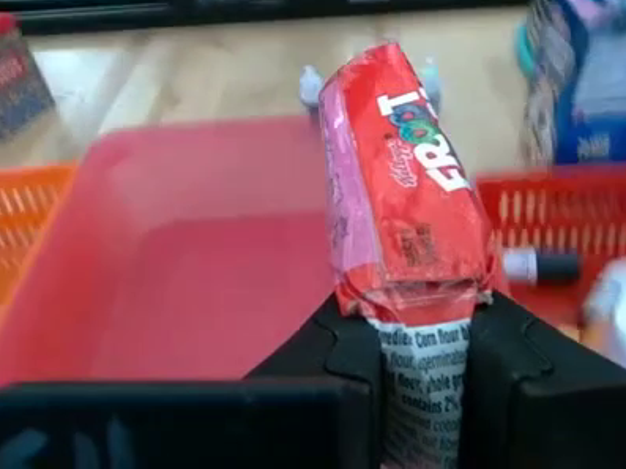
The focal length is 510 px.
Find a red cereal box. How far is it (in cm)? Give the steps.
Location: (407, 193)
Edges: (333, 263), (492, 249)
Apparent span = √((492 − 333)² + (263 − 249)²) = 160 px
Physical span ≈ 2.5 cm
Depth = focal length × physical span / apparent span = 510 × 2.5 / 160 = 8.0 cm
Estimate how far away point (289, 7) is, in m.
0.55
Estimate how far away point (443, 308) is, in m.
0.07
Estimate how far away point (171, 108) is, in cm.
43.5
